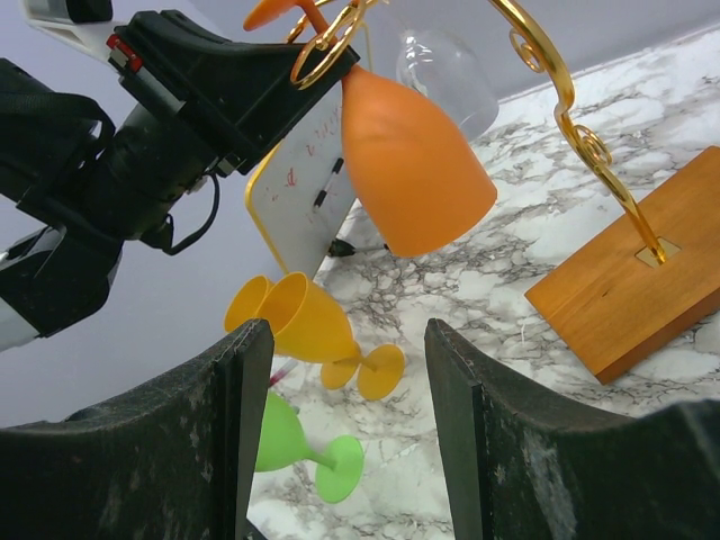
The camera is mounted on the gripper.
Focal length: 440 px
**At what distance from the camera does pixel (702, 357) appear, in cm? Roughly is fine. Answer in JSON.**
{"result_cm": 32}

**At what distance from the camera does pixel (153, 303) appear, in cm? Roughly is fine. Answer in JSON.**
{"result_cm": 76}

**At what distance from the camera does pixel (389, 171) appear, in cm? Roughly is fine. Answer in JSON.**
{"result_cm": 26}

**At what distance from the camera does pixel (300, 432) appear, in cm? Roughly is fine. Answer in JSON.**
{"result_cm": 45}

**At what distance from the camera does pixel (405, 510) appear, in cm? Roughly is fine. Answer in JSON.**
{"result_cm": 42}

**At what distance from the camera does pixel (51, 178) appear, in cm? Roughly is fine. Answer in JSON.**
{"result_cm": 27}

